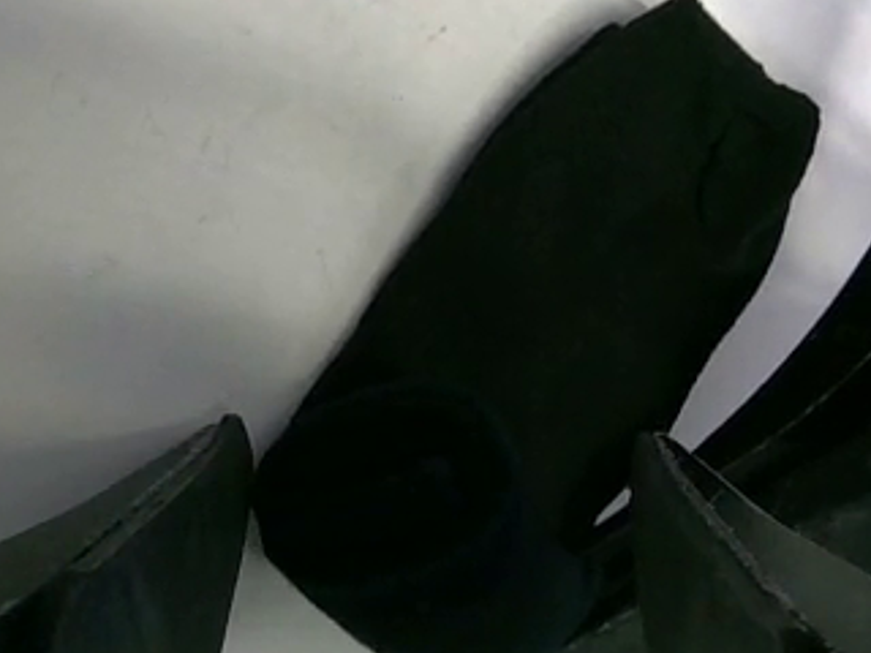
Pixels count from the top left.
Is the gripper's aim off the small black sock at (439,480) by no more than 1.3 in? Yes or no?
yes
